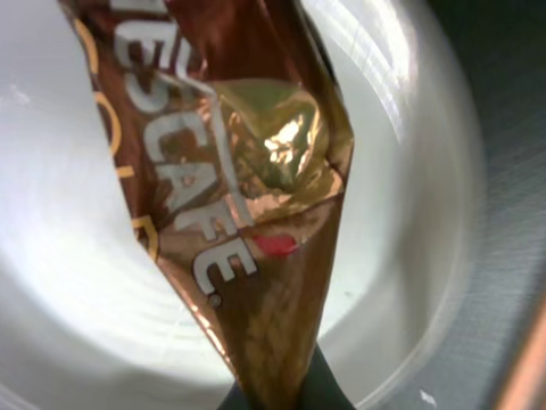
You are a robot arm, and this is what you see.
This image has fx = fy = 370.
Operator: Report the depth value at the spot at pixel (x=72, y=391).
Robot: It's about 14.4 centimetres away.
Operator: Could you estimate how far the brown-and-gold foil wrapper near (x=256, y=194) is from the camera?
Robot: Somewhere near 9.3 centimetres.
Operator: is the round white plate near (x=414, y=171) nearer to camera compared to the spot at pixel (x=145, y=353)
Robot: Yes
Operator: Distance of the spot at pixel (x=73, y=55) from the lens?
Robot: Its depth is about 10.8 centimetres.
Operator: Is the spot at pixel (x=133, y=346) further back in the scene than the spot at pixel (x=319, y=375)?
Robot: Yes
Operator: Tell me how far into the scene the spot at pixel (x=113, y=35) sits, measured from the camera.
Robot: The spot at pixel (x=113, y=35) sits about 9.6 centimetres away.
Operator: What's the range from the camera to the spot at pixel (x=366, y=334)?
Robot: That's 13.0 centimetres.
